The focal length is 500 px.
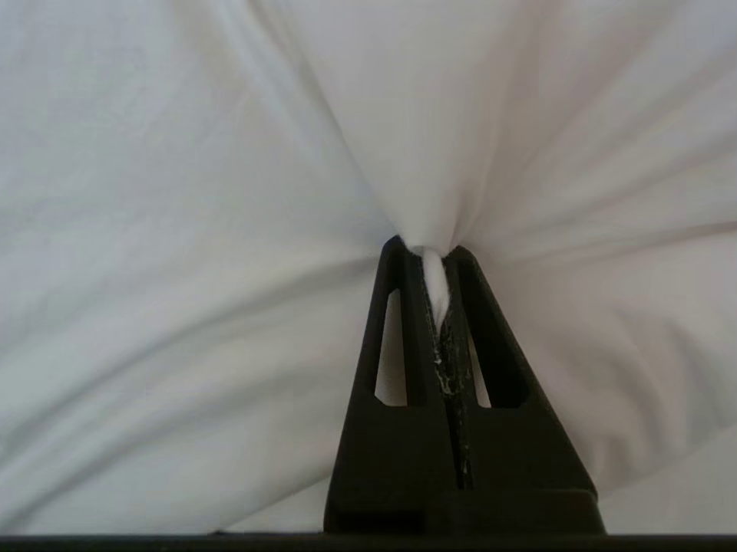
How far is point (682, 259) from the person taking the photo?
145 mm

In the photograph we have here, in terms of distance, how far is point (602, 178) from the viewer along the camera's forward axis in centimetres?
13.8

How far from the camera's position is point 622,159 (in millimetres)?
136

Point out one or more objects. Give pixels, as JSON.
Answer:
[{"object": "duvet", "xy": [391, 138]}]

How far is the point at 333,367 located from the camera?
0.15m

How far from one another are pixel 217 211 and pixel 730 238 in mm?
155

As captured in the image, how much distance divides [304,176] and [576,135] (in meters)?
0.08

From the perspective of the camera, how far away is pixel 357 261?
0.484 feet

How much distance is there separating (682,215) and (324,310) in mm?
109

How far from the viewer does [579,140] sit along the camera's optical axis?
0.14 meters

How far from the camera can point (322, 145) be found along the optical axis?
138 mm

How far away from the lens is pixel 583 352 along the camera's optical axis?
0.462ft

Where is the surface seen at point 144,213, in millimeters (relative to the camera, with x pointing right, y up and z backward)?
(-65, 18, -148)

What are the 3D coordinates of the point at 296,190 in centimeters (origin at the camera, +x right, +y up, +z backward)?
(-2.0, 2.4, -14.2)

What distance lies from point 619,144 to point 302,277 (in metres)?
0.10
